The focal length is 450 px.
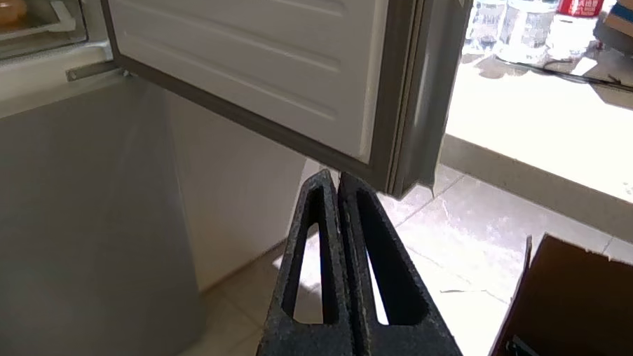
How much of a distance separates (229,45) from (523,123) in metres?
0.363

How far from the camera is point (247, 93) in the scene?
0.572 m

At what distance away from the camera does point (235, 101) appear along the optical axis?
0.595 metres

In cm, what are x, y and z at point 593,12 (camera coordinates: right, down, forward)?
(40.8, -24.4, 69.6)

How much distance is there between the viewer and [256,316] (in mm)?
1279

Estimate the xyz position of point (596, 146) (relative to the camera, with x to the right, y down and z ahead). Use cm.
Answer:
(30.4, -3.3, 50.5)

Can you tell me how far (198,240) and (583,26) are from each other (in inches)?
37.02

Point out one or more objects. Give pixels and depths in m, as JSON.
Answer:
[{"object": "counter", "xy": [576, 129], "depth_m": 0.534}, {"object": "cardboard box", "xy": [611, 326], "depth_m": 1.019}]

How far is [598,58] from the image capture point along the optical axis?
71.7 cm

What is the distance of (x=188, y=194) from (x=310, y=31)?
27.94 inches

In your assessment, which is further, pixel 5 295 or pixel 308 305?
pixel 308 305

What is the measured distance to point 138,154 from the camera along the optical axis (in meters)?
0.850

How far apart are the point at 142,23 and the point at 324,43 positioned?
0.343m

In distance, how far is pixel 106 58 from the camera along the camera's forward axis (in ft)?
2.624

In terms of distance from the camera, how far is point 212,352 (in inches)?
46.45

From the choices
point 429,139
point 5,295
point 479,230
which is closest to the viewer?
point 429,139

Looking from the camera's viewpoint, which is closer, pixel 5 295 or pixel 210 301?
pixel 5 295

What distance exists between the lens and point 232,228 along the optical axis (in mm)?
1260
